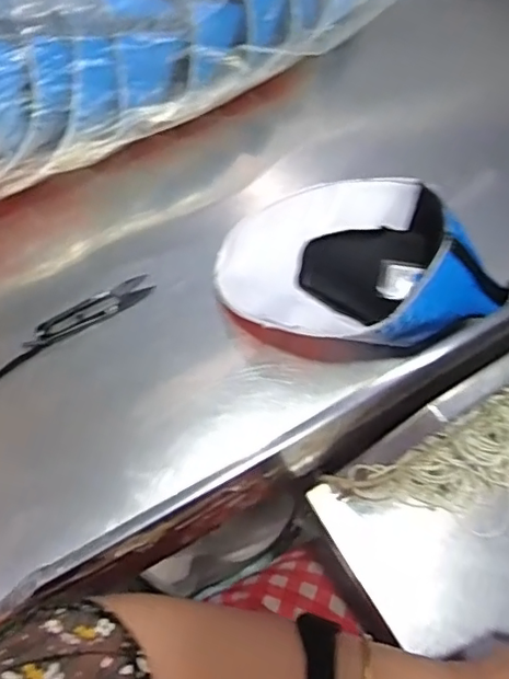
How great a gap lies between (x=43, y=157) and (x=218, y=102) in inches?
6.81

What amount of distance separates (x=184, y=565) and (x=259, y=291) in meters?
0.637

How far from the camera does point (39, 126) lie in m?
0.492

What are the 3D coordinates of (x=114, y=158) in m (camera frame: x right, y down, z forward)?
(-0.135, -0.174, 0.588)

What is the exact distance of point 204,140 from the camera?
60.7 cm

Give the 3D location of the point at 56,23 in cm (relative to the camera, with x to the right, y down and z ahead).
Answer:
(-15.9, -25.4, 48.7)

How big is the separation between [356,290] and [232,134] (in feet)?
0.760

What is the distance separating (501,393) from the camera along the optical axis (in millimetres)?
475

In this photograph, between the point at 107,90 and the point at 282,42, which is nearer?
the point at 107,90

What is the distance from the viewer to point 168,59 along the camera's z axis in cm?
50.7

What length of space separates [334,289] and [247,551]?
23.86 inches

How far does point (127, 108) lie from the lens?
517 mm

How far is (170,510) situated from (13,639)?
0.103 meters

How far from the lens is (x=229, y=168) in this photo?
2.152 feet

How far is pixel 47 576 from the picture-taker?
1.152 feet

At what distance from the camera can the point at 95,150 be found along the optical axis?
54.6cm

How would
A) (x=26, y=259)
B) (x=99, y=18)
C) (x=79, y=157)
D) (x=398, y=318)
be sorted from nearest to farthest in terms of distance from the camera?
1. (x=398, y=318)
2. (x=99, y=18)
3. (x=79, y=157)
4. (x=26, y=259)

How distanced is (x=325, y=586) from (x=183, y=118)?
0.449 m

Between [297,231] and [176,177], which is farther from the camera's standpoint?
[176,177]

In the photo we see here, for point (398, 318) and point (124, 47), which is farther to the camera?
point (124, 47)

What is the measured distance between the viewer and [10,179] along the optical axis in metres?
0.519

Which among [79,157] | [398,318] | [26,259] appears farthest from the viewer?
[26,259]

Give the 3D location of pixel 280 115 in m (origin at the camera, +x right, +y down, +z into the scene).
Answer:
(0.027, -0.239, 0.656)
